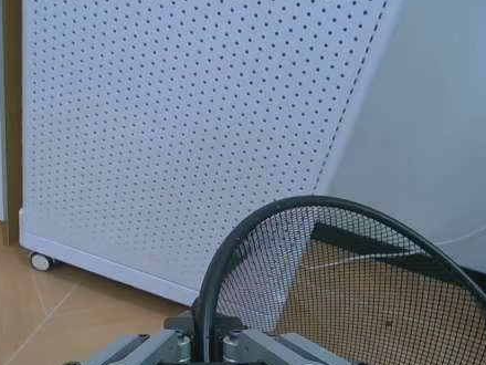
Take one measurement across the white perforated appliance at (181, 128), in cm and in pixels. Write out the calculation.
Real size ≈ 55.9 cm
Edge pixels: (23, 128), (349, 128)
Size in pixels = 349 − 23 = 326 px
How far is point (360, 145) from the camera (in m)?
1.14
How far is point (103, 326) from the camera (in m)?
0.86
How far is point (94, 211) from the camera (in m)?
0.83
